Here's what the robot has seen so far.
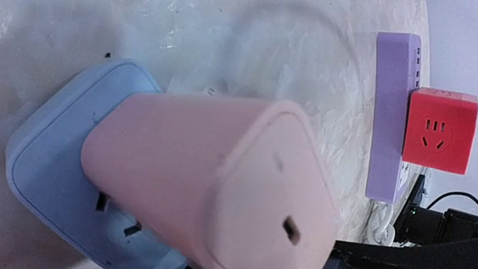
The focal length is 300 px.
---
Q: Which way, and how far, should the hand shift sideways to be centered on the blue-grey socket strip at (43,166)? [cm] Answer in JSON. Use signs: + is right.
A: {"right_cm": -4.3}
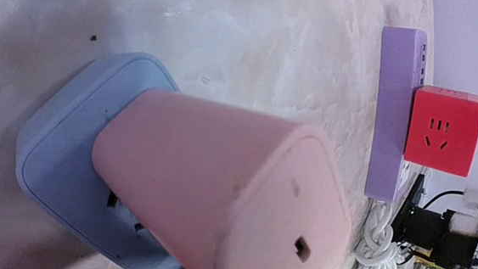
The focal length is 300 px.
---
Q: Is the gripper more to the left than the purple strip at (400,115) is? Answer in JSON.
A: {"estimate": true}
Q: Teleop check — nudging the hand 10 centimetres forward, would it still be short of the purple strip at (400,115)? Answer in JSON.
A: {"estimate": true}
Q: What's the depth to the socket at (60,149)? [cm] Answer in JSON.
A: {"estimate_cm": 5.7}
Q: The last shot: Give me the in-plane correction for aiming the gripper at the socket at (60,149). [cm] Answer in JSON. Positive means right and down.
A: {"right_cm": -3.8, "down_cm": -5.4}
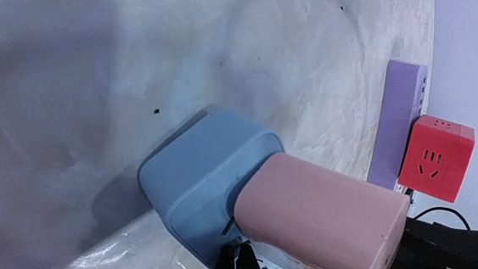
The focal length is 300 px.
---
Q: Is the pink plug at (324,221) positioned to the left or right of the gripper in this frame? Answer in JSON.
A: {"estimate": "right"}
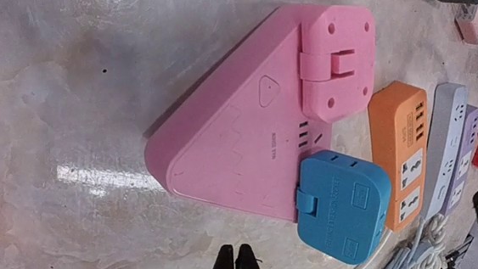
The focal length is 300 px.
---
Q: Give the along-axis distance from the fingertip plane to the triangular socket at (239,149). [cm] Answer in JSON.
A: {"estimate_cm": 6.2}
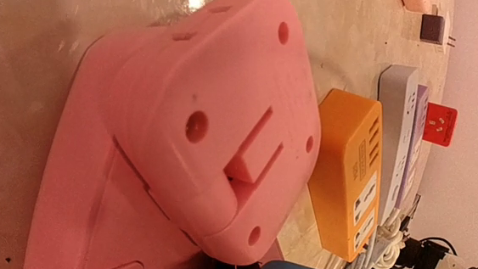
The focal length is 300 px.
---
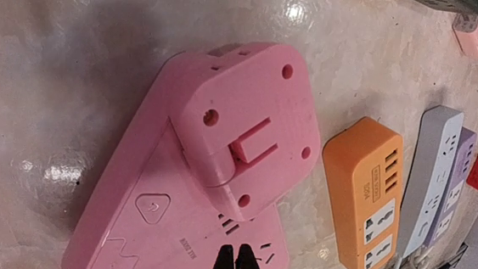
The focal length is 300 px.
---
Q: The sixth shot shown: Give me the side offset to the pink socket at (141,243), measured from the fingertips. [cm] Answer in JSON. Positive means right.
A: {"right_cm": -3.9}
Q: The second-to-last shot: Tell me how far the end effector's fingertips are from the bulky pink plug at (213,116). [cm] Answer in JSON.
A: {"estimate_cm": 6.1}
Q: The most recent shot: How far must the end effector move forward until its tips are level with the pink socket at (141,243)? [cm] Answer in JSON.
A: {"estimate_cm": 1.5}
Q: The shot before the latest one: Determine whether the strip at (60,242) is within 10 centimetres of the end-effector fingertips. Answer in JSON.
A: {"estimate": true}
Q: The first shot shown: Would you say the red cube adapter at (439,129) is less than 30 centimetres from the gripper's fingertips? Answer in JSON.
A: {"estimate": true}
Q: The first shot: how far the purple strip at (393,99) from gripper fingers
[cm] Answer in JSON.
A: {"estimate_cm": 20.1}
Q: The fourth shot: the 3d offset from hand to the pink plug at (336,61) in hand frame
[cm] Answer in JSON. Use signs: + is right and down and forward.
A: {"right_cm": 5.6, "down_cm": -4.1, "forward_cm": 8.7}
